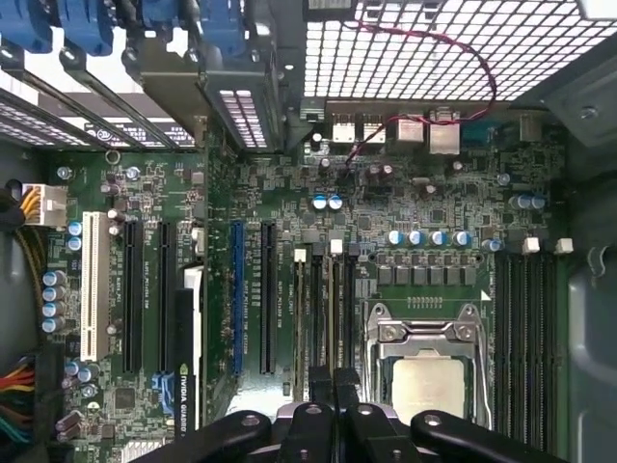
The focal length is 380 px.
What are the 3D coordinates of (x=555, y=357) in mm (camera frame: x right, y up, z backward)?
(153, -74, -233)

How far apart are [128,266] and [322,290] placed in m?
0.116

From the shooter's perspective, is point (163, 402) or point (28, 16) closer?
point (28, 16)

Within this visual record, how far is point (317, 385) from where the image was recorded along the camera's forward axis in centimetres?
14.9

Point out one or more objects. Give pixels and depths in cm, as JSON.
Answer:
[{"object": "CPU socket", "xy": [425, 372], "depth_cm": 22.7}]

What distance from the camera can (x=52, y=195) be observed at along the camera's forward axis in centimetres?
21.6

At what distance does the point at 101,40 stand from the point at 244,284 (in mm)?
149

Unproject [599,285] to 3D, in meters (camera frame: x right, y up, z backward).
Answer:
(0.170, -0.028, -0.220)

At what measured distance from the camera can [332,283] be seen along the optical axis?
0.756 ft

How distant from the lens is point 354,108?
0.207m

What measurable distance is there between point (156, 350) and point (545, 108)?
0.262 meters

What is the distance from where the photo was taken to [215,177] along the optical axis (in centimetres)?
17.4

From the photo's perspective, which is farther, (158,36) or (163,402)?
(163,402)

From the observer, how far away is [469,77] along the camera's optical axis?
17.3cm

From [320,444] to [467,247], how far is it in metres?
0.177

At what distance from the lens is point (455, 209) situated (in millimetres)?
237

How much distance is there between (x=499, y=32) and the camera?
134 millimetres
